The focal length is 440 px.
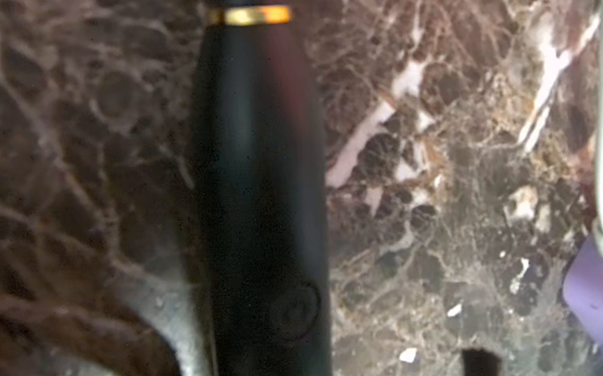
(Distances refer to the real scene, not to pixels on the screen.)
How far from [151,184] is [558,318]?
0.165m

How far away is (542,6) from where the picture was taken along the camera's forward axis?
12.4 cm

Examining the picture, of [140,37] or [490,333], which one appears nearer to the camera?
[140,37]

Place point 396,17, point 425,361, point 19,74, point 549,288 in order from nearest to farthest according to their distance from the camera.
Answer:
point 19,74
point 396,17
point 425,361
point 549,288

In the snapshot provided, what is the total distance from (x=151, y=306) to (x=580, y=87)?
0.144 m

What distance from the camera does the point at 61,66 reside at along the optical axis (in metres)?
0.074

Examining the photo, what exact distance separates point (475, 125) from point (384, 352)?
2.62 inches

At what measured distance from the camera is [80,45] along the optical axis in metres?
0.074

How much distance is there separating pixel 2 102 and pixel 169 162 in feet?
0.091

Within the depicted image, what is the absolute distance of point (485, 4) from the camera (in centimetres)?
11.3

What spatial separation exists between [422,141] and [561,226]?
8.0 cm

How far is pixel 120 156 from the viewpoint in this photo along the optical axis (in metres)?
0.083

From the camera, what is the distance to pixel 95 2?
7.4cm

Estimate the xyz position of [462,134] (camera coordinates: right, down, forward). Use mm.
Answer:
(46, -15, 123)

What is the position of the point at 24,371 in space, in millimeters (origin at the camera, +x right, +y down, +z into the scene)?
(-49, 30, 86)

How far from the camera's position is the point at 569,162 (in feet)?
0.495

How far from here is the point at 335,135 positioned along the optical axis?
0.337 ft

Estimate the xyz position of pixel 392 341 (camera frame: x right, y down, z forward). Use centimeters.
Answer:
(2.6, 4.1, 13.2)

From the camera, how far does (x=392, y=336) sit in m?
0.131

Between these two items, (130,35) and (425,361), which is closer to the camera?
(130,35)

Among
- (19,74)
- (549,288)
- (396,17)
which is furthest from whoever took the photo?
(549,288)

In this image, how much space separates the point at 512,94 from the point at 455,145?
0.026m

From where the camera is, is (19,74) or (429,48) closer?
(19,74)
